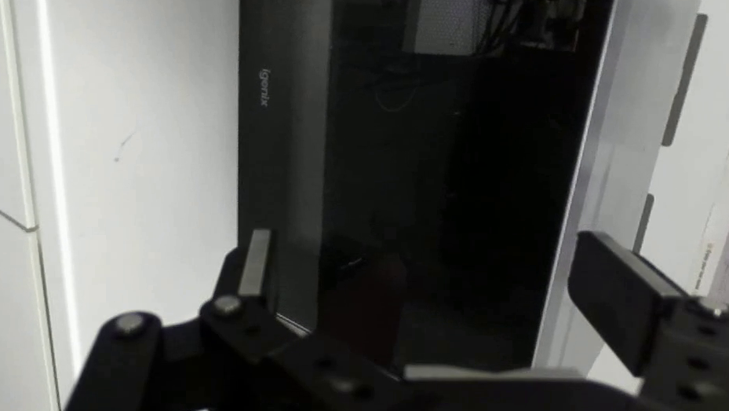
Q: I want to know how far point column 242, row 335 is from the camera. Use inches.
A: 4.2 inches
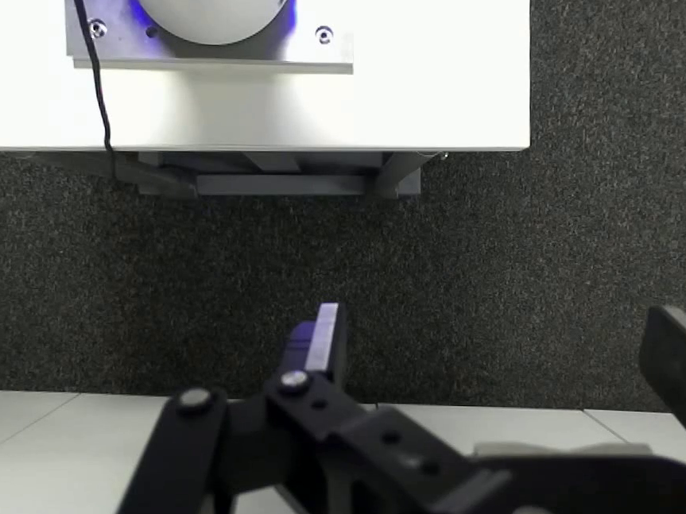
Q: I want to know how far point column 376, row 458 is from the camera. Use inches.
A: 3.4 inches
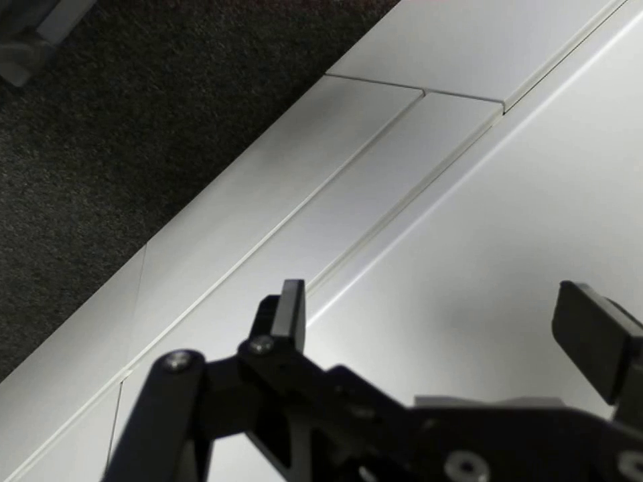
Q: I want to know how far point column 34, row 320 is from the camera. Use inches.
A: 61.0 inches
